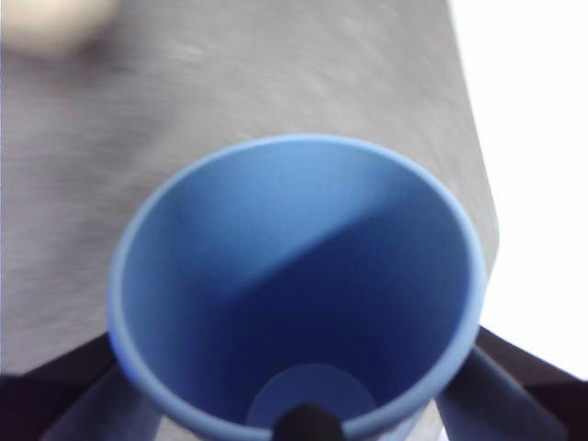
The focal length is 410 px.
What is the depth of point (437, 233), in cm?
9.2
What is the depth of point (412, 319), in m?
0.107
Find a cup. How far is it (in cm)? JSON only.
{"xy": [300, 268], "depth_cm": 12.8}
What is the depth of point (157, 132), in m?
0.251
